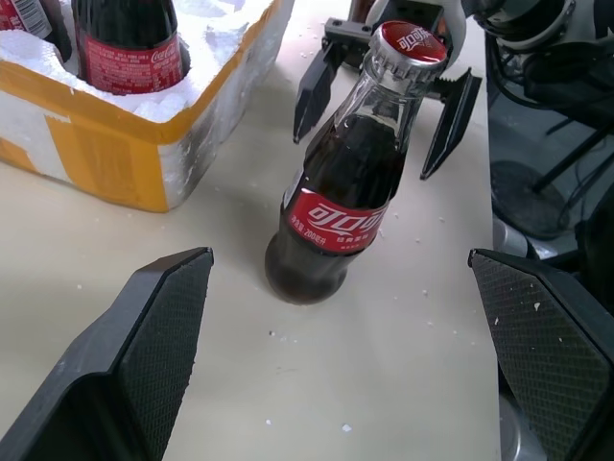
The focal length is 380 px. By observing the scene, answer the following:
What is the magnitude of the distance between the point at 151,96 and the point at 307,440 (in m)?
0.20

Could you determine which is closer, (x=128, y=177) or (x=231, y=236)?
(x=128, y=177)

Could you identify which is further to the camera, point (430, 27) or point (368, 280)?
point (368, 280)

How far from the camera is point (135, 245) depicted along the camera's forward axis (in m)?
0.24

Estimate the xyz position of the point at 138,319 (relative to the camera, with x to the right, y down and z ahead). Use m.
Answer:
(-0.029, 0.015, 0.065)

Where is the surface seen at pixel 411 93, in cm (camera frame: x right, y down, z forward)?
(3.9, -5.2, 14.1)

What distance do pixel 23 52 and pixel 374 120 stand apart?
168mm

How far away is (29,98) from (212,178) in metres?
0.12

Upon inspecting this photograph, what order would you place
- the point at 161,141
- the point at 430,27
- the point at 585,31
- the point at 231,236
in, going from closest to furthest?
the point at 161,141 < the point at 430,27 < the point at 231,236 < the point at 585,31

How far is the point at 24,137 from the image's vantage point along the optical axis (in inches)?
8.46

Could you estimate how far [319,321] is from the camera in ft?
0.82

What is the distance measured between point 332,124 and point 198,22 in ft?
0.43

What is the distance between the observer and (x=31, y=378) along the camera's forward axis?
19.3cm

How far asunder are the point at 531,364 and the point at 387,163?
0.343ft

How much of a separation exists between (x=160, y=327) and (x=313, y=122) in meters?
0.19

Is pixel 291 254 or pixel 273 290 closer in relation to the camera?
pixel 291 254

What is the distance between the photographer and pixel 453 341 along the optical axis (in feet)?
0.87

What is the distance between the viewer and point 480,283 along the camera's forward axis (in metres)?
0.10

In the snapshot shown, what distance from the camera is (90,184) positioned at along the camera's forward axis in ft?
0.78

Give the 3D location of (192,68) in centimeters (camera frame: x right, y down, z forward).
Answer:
(-6.4, -9.2, 21.1)

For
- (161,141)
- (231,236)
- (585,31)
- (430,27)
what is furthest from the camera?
(585,31)

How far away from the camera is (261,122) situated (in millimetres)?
331

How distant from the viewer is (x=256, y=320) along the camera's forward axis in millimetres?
239
